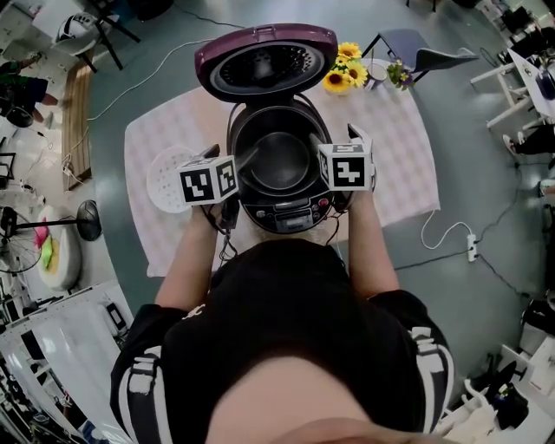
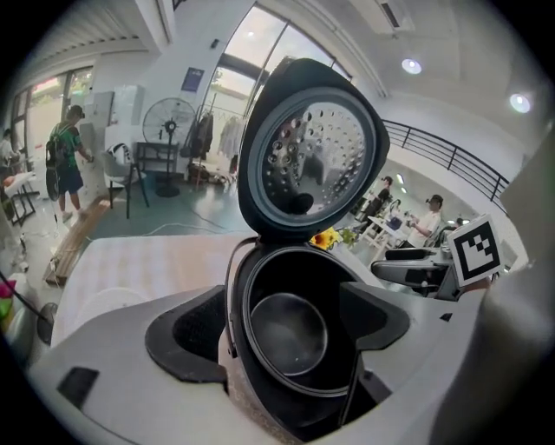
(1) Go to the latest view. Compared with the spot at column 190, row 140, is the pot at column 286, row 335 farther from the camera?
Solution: no
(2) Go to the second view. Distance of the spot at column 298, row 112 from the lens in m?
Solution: 0.130 m
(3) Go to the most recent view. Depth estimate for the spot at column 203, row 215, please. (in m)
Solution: 1.663 m
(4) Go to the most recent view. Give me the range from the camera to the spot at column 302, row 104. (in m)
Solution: 0.122 m
